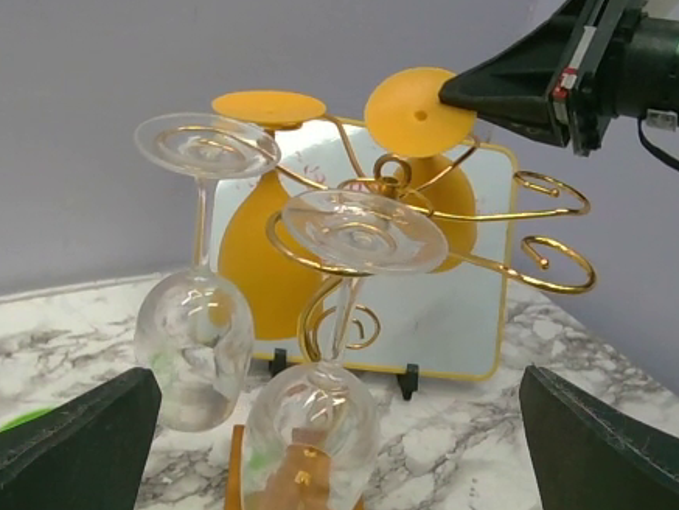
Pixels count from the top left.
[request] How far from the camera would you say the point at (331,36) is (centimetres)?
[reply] 77.6 cm
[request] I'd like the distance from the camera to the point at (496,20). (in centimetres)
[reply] 91.1 cm
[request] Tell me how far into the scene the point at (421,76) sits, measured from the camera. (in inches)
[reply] 16.8 in
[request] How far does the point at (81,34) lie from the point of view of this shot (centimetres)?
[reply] 62.0 cm
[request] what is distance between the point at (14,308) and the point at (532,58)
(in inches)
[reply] 23.6 in
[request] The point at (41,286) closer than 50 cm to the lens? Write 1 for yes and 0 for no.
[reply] 0
